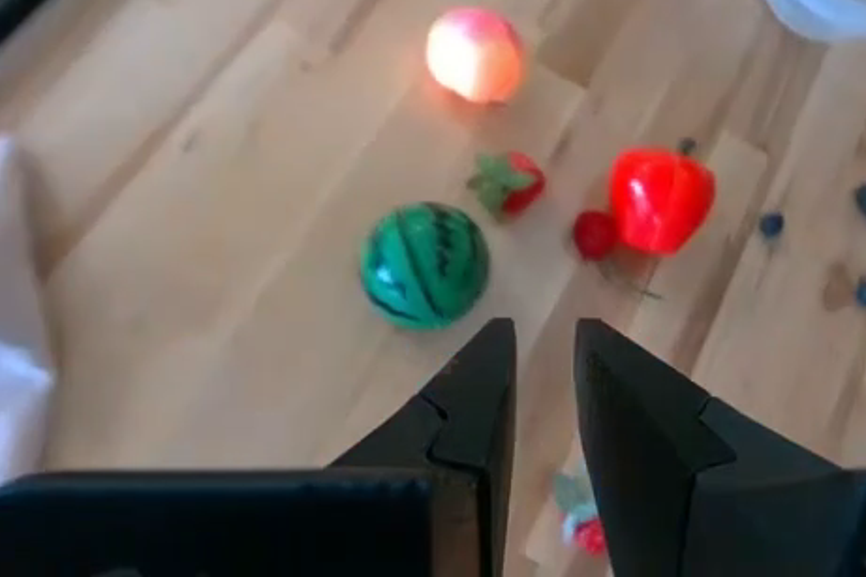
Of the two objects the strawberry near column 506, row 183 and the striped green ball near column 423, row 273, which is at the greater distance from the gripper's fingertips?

The strawberry

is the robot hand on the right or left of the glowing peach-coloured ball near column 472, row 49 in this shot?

Right

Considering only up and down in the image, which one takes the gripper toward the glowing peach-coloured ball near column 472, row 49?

Up

